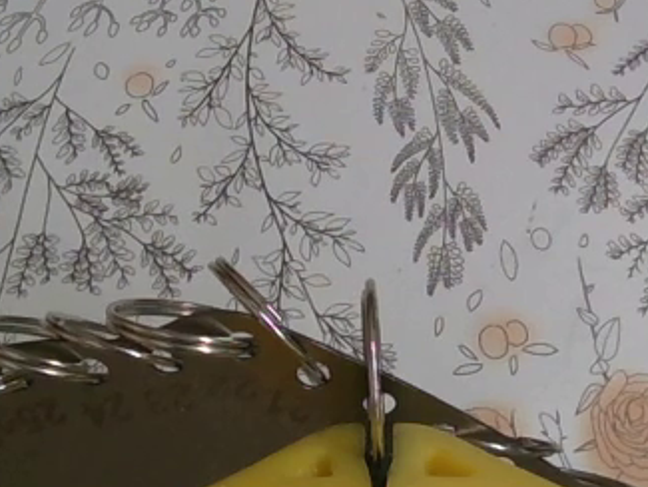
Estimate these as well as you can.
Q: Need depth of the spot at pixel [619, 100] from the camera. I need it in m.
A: Its depth is about 0.227 metres.
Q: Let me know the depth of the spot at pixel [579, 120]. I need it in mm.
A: The spot at pixel [579, 120] sits about 225 millimetres away.
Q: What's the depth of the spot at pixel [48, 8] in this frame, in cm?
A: Its depth is about 25.3 centimetres.
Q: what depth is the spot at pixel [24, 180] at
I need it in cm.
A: 23.0 centimetres or so.
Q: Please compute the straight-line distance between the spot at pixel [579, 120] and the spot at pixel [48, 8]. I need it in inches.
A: roughly 6.8 inches
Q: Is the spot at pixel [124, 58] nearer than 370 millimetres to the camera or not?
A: Yes.
